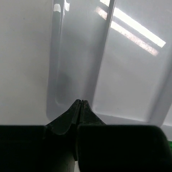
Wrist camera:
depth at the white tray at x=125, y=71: 8.0 inches
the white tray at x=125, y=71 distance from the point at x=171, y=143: 6.1 inches
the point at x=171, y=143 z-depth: 9.3 inches
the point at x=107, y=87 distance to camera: 8.4 inches
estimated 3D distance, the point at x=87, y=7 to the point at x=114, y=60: 3.0 inches
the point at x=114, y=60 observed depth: 7.8 inches
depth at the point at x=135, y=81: 8.1 inches
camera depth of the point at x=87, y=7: 7.0 inches
